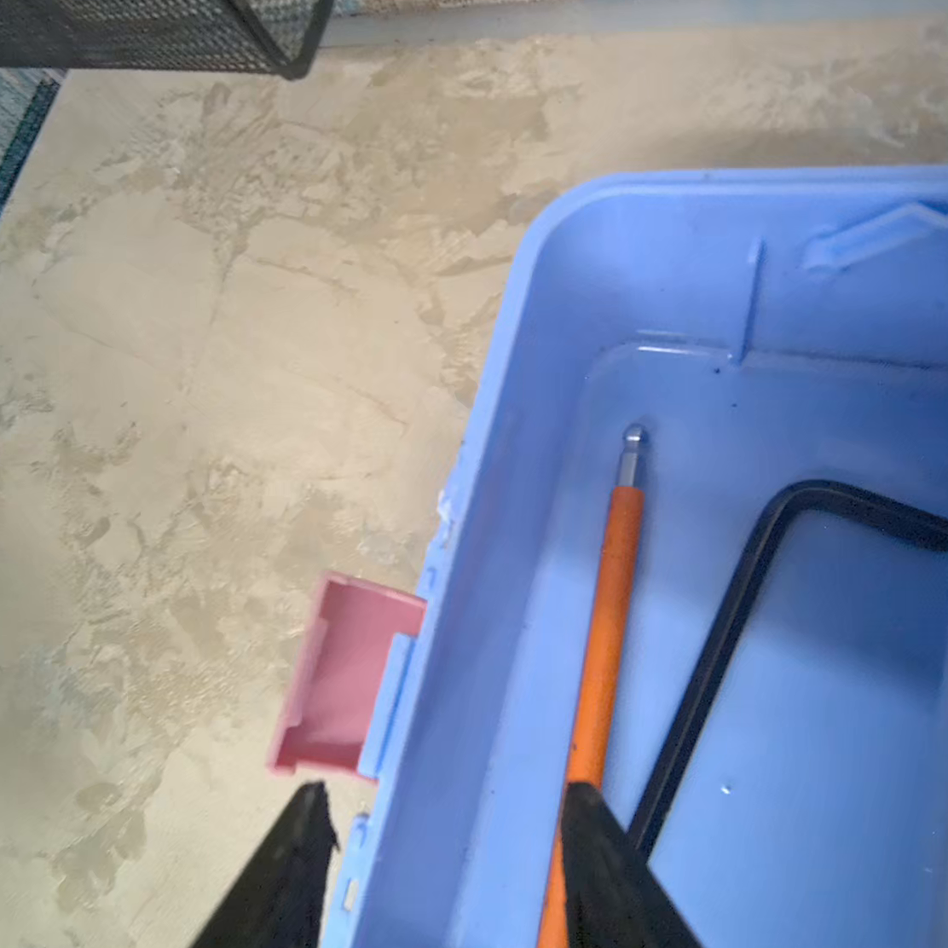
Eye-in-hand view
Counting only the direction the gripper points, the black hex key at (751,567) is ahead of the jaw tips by 0.082 m.
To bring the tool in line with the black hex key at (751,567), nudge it right.
